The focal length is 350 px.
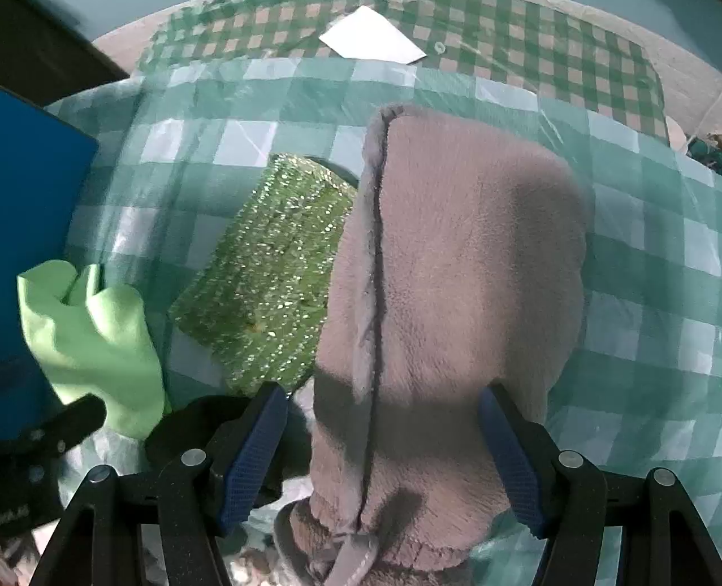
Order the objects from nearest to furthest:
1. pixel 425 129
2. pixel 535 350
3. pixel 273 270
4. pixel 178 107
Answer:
pixel 535 350 < pixel 425 129 < pixel 273 270 < pixel 178 107

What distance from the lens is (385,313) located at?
120 mm

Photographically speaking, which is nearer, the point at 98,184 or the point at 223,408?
the point at 223,408

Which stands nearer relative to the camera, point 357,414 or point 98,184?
point 357,414

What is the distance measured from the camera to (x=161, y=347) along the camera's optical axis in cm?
17.4

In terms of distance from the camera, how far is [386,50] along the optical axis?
50.3 cm

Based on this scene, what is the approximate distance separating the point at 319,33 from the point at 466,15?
28.5 cm

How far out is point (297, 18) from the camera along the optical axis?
552 millimetres

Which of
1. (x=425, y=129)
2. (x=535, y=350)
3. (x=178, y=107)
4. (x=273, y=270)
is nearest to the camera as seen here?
(x=535, y=350)

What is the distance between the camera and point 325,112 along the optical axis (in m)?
0.17

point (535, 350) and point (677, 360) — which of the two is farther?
point (677, 360)

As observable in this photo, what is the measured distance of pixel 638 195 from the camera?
0.464ft

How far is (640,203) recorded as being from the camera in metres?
0.14

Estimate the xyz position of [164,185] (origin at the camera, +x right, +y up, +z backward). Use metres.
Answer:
(-0.121, 0.066, -0.182)

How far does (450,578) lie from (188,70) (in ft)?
1.05

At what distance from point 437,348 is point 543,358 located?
3.9 cm

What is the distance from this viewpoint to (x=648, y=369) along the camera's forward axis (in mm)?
135

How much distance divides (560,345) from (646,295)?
0.269 feet

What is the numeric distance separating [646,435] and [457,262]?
0.497 ft

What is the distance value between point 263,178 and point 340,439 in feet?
0.40

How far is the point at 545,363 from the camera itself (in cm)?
11.0

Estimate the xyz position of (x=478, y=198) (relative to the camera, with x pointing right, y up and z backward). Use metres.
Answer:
(0.043, 0.035, -0.121)

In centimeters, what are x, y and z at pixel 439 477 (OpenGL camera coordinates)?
(2.6, -6.2, -10.3)
